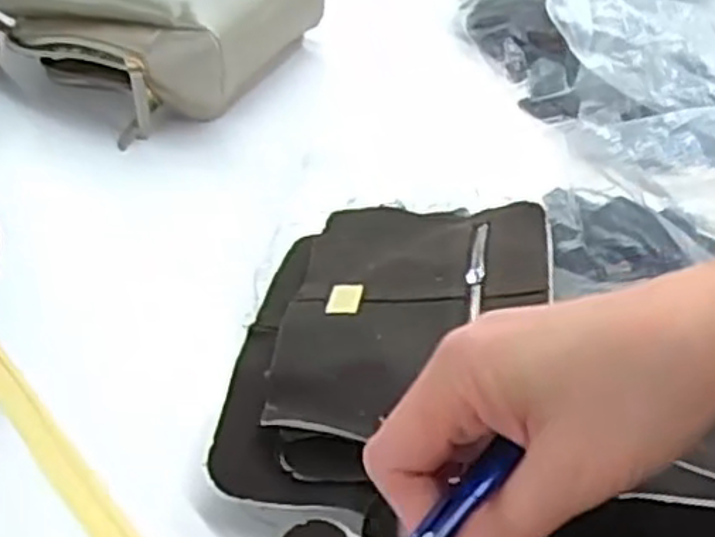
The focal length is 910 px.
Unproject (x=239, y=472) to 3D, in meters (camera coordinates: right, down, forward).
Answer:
(-0.053, 0.091, 0.407)

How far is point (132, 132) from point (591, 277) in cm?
35.4

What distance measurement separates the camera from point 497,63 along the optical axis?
0.735 metres

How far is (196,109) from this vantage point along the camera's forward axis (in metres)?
0.663

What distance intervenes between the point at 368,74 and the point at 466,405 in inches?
38.22

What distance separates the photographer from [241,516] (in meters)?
0.404

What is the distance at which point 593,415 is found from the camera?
246mm

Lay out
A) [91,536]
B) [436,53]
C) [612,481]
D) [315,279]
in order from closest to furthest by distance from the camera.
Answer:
[612,481] → [91,536] → [315,279] → [436,53]

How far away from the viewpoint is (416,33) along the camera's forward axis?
1.199 m

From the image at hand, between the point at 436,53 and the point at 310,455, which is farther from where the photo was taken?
the point at 436,53

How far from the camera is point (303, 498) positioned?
39.3 centimetres

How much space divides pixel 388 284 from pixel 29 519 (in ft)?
0.685

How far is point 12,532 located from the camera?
400 millimetres

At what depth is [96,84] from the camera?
69.9 centimetres

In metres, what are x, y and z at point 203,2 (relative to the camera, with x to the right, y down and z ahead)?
(-0.108, -0.186, 0.635)

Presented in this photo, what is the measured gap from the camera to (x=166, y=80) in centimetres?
64.3

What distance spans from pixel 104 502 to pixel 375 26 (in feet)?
2.974

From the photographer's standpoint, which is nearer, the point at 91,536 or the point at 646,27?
the point at 91,536

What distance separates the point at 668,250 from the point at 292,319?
0.190m

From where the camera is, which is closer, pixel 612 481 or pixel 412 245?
pixel 612 481

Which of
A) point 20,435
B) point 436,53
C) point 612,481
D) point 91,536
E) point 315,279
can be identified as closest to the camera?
point 612,481

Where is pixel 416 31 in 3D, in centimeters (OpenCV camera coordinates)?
(7.8, -31.0, 119.9)

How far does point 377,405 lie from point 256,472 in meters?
0.061
